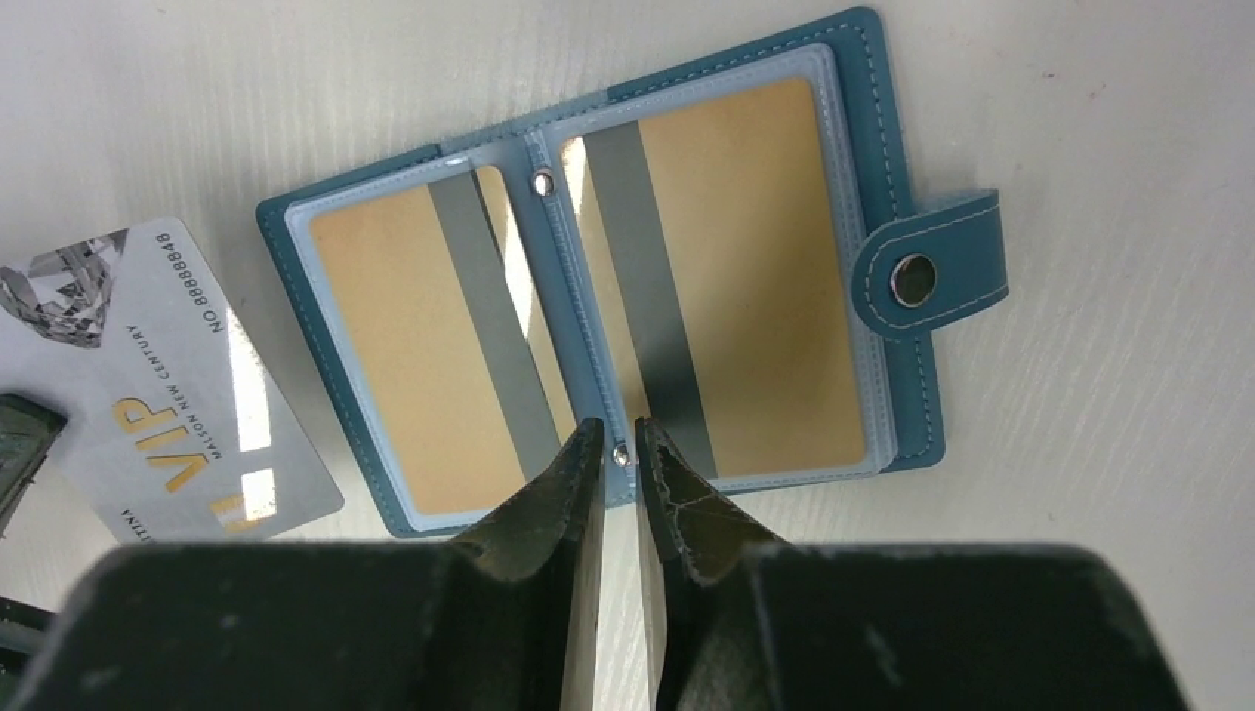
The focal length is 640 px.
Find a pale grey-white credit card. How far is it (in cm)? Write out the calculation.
Position in the image: (185, 452)
Edges: (49, 458), (249, 341)
Span in pixels = sqrt((249 - 49)^2 + (458 - 341)^2) = 232 px
Real span: about 5.5 cm
Distance = focal length * real span / span in pixels = 640 * 5.5 / 232 = 15.2 cm
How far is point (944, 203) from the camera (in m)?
0.138
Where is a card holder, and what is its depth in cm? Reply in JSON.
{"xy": [656, 252], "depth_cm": 14.3}
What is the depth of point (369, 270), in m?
0.160
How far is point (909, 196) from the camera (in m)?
0.136
